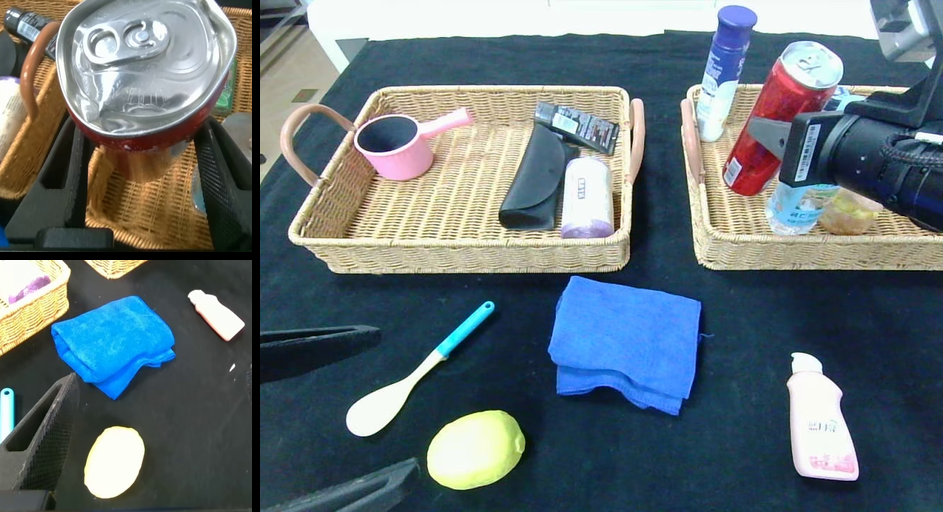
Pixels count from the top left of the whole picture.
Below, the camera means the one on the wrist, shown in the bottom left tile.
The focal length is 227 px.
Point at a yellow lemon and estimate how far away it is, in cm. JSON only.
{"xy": [113, 462], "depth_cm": 23.8}
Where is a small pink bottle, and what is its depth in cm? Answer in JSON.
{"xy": [216, 314], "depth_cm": 41.1}
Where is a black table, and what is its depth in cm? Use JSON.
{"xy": [218, 400], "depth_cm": 36.0}
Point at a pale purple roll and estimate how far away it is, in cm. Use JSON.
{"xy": [28, 286], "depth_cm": 29.4}
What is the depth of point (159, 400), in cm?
33.0
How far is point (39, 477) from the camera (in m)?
0.08
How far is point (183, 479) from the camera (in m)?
0.29
